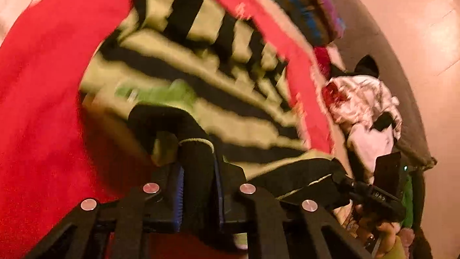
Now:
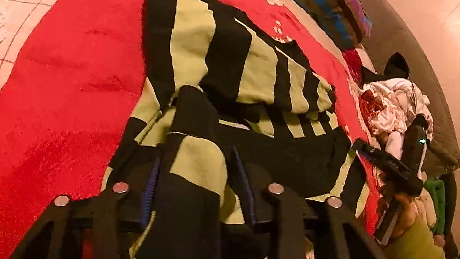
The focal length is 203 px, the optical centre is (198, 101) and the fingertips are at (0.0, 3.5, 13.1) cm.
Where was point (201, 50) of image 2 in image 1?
[168, 0]
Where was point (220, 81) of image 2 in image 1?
[177, 21]
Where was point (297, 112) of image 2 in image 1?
[238, 58]
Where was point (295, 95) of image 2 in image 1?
[238, 46]
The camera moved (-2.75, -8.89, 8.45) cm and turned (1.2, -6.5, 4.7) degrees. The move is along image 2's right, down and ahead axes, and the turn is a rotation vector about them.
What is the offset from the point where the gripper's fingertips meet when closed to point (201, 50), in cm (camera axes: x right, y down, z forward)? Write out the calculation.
Match in image 1: (168, 0)
Lens distortion: too large to triangulate
Depth ≈ 19.3 cm
Right of the camera ≈ 0.3 cm
Down from the camera ≈ -5.0 cm
Offset = (right, down, depth) - fingertips = (0.3, -5.0, 19.3) - (0.0, 3.5, 13.1) = (0.3, -8.5, 6.2) cm
Is that point where the fingertips would close? no
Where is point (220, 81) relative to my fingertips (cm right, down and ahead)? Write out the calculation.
Match in image 1: (177, 21)
Lens distortion: too large to triangulate
Depth ≈ 19.7 cm
Right of the camera = (x - centre x) · depth / focal length = (220 - 198) · 19.7 / 203 = 2.1 cm
Down from the camera = (y - centre y) · depth / focal length = (81 - 101) · 19.7 / 203 = -1.9 cm
Offset = (right, down, depth) - fingertips = (2.1, -1.9, 19.7) - (0.0, 3.5, 13.1) = (2.1, -5.4, 6.6) cm
Is that point where the fingertips would close? no
